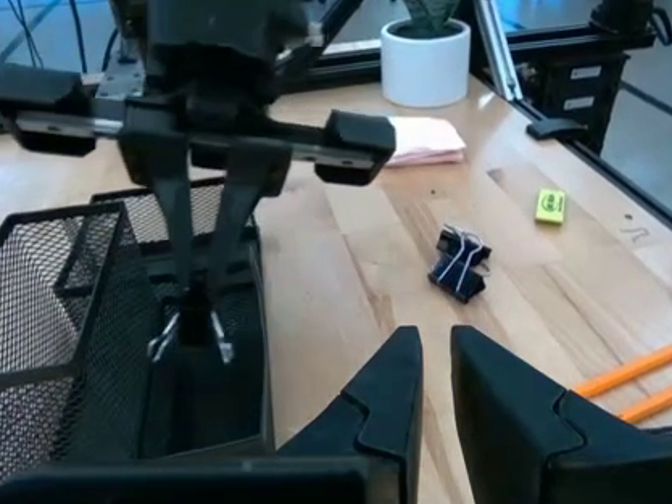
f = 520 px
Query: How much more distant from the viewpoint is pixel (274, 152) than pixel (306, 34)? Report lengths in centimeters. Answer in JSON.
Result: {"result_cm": 3.7}
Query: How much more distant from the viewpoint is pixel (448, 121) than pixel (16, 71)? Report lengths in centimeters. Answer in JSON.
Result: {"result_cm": 30.5}
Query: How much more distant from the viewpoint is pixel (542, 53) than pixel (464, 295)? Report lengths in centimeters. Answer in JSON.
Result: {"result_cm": 32.1}
